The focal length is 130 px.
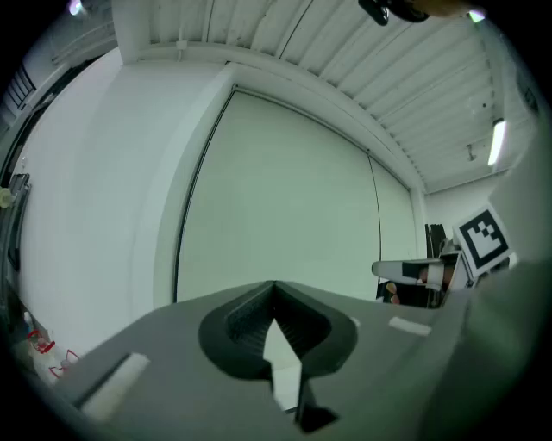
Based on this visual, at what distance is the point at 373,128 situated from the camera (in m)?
1.067

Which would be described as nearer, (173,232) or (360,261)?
(173,232)

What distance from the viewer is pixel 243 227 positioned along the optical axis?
62.9 cm

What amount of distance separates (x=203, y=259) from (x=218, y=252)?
7.8 cm

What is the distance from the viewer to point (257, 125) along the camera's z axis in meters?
0.767

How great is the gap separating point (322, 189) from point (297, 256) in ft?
1.593

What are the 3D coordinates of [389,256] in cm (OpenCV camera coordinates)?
(122.0, 39.6, 110.1)

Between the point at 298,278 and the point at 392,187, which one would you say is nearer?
the point at 298,278

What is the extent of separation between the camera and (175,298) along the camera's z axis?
0.437m

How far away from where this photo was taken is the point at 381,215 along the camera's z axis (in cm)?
114.1

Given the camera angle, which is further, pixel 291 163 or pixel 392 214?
pixel 392 214

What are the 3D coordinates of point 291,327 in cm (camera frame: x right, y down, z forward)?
(1.2, 8.1, 8.0)

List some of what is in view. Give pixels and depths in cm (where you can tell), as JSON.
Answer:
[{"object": "ribbed white ceiling", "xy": [363, 61]}, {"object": "blind", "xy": [277, 189], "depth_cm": 73.4}]

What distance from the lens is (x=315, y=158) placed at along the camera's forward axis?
89.9cm

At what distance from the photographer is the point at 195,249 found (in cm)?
53.2

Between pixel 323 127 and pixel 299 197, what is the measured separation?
813 mm

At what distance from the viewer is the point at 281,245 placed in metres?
0.686

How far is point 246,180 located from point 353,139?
1267mm
